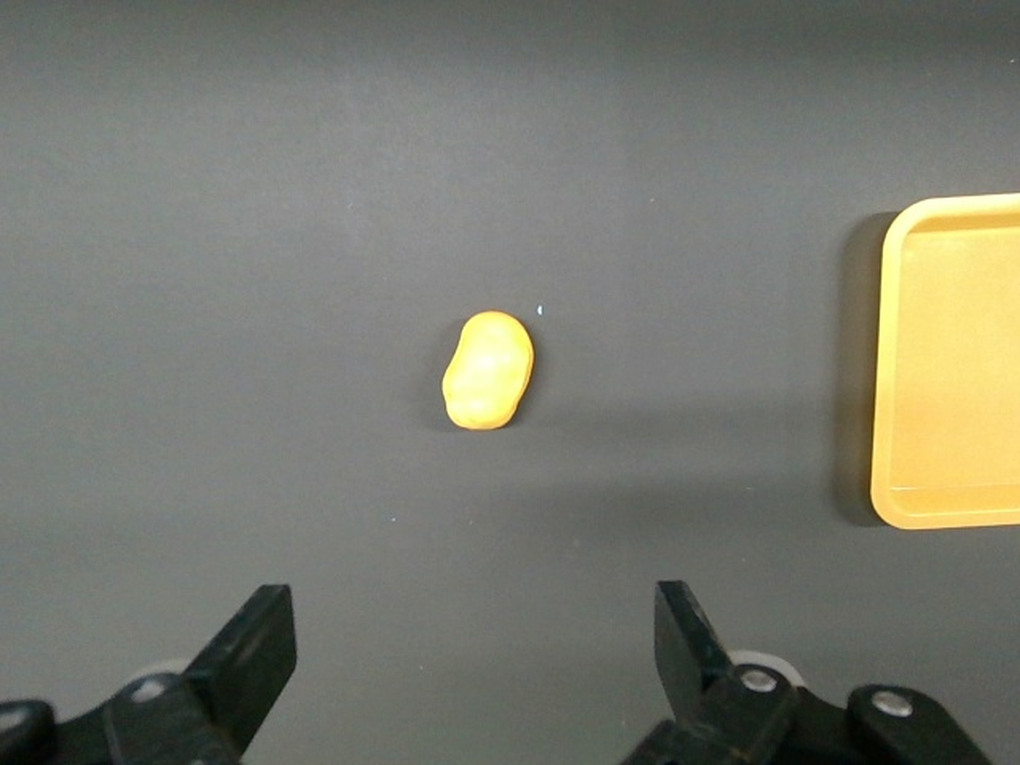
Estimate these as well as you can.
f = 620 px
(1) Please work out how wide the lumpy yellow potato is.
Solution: approx. 0.060 m
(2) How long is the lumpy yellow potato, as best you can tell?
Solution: approx. 0.093 m
